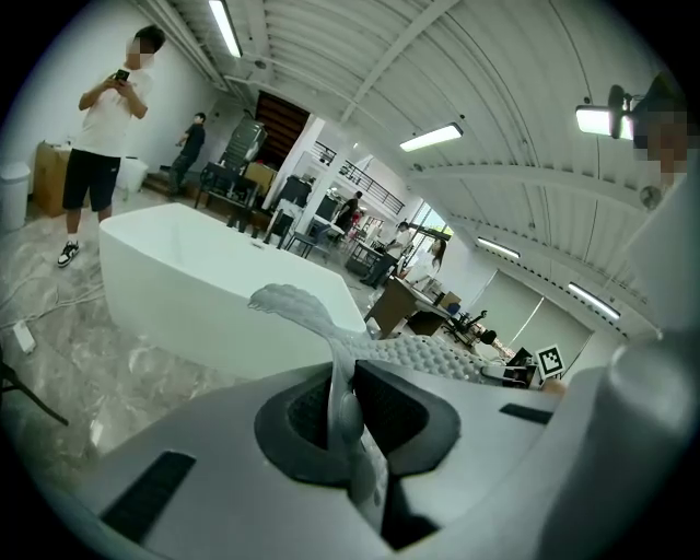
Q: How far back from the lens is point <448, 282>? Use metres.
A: approximately 5.383 metres
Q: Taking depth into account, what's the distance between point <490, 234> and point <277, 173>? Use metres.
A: approximately 4.965 metres
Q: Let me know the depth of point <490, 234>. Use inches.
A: approximately 125.1 inches
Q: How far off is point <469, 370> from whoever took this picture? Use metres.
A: approximately 0.300 metres
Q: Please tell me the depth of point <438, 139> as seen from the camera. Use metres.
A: approximately 1.557 metres
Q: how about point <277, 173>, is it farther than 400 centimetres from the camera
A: no
